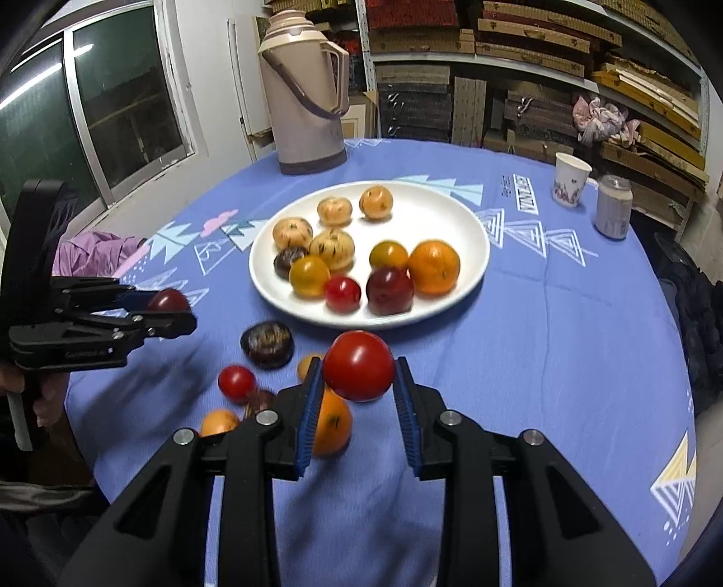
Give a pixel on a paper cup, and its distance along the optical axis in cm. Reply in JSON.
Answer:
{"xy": [570, 179], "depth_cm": 33.2}

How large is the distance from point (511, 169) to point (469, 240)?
35.7 cm

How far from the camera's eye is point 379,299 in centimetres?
22.3

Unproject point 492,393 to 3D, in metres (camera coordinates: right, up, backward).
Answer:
(0.102, -0.073, -0.183)

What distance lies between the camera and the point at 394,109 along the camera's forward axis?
1.22 metres

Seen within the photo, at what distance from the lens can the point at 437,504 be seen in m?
0.13

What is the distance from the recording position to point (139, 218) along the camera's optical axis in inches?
39.42

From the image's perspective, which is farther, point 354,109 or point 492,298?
point 354,109

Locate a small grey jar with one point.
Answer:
(612, 209)

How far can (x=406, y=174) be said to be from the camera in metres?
0.48

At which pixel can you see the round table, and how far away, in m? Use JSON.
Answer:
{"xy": [565, 316], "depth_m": 0.218}

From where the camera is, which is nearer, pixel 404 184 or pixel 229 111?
pixel 404 184

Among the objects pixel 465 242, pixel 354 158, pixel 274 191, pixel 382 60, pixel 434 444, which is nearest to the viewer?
pixel 434 444

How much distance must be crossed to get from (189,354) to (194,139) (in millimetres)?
1479

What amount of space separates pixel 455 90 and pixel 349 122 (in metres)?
0.58

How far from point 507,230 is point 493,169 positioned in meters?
0.25

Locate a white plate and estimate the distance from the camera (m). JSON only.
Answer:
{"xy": [457, 217], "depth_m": 0.312}

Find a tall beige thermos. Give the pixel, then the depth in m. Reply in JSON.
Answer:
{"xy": [304, 90], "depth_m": 0.407}

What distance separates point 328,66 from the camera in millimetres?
409

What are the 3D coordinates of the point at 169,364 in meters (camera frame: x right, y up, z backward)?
(-0.192, -0.068, -0.231)

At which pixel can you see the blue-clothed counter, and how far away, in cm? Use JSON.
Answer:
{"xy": [542, 339], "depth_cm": 20.7}

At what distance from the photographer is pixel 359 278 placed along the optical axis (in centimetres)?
28.1

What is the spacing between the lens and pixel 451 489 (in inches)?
2.09
